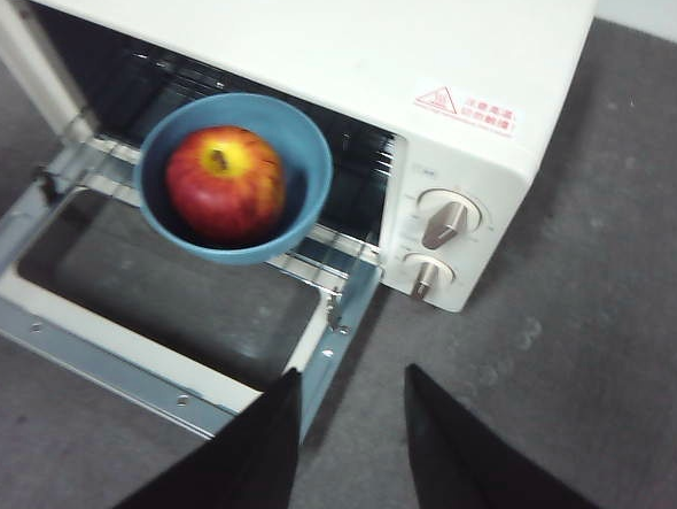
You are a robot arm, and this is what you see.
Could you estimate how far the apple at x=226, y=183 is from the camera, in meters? The camera is 0.310 meters from the apple at x=226, y=183.
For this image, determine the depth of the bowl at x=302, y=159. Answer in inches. Close to 14.1 inches.
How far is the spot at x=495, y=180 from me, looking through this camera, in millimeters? That's 250 millimeters.
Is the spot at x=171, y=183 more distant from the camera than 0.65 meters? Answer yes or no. No
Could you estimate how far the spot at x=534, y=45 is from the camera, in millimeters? 276 millimeters, roughly.
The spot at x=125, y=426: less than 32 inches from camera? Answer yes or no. Yes
